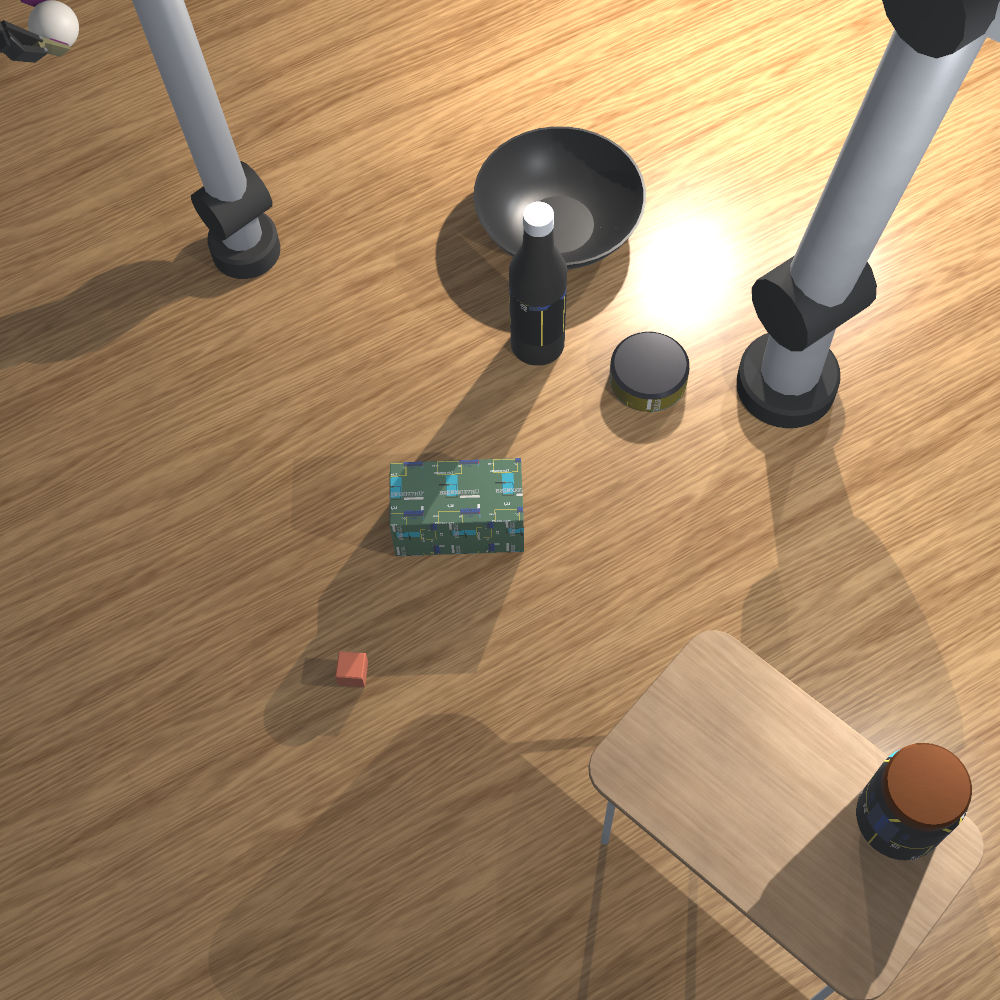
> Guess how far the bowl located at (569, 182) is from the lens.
1.73 m.
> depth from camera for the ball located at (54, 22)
1.70 m.
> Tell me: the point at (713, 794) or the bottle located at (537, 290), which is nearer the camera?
The point at (713, 794).
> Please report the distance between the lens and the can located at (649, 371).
1.58 m.
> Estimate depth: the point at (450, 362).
1.63 m.
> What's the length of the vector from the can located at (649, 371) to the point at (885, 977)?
0.69 m.
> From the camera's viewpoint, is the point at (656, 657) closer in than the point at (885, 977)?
No.
